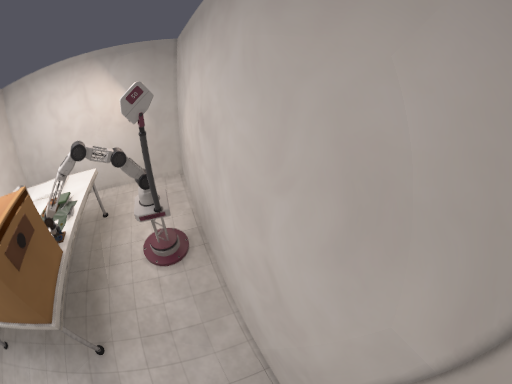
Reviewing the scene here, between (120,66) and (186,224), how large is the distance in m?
2.53

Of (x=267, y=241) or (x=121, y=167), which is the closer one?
(x=267, y=241)

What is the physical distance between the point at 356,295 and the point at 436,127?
0.36 metres

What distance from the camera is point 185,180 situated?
332.5cm

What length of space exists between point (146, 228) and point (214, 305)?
1.38 m

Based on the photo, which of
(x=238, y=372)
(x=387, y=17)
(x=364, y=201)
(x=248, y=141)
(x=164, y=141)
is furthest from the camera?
(x=164, y=141)

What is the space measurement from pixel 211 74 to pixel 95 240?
2.48 metres

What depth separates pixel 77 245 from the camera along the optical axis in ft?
6.05

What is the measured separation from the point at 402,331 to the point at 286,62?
64.0 cm

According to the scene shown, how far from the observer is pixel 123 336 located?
116.8 cm

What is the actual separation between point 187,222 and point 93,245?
1.35 m

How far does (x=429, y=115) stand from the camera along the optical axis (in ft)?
0.59

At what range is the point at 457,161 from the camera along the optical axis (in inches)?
6.19

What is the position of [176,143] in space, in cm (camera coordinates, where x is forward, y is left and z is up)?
(317.0, 135.6, 82.7)

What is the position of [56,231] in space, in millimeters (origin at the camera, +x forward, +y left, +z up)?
(1021, 1611, -319)

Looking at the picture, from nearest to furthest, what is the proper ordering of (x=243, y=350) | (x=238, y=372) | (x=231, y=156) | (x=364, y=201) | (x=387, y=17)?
1. (x=387, y=17)
2. (x=364, y=201)
3. (x=231, y=156)
4. (x=238, y=372)
5. (x=243, y=350)

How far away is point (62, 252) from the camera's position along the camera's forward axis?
983 mm

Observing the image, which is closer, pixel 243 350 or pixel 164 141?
pixel 243 350

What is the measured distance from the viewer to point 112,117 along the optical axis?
2.40 m

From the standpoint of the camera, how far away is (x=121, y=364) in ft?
3.10

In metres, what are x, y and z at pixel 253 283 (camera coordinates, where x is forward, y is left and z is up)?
(1.001, 0.013, -0.492)

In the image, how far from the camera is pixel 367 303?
1.080 feet

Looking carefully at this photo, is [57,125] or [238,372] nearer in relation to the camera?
[238,372]
